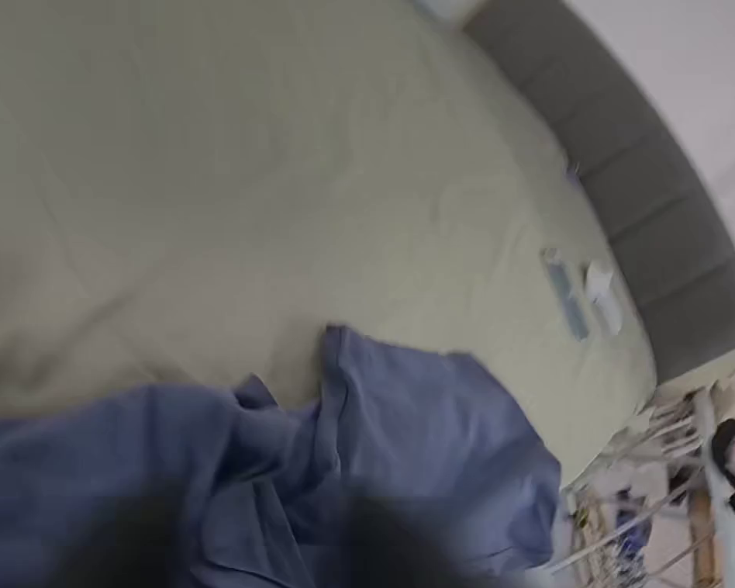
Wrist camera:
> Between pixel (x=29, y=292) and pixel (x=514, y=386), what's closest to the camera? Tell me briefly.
Pixel (x=29, y=292) is closer to the camera.
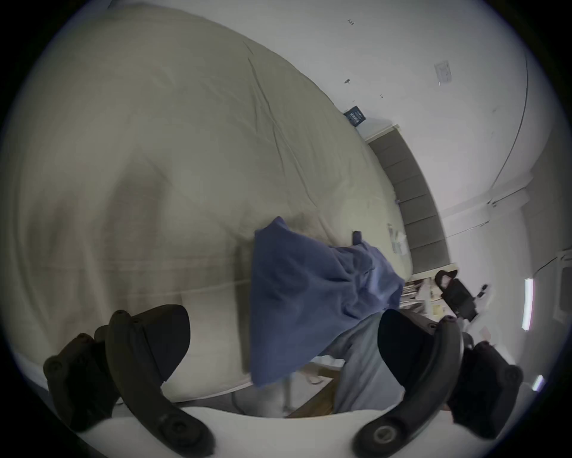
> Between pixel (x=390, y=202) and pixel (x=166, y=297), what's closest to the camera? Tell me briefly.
Pixel (x=166, y=297) is closer to the camera.
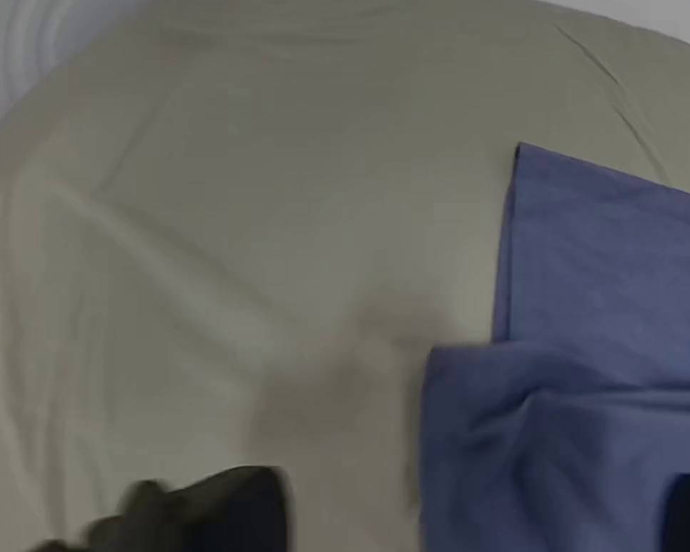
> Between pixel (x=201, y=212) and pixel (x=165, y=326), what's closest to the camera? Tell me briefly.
Pixel (x=165, y=326) is closer to the camera.
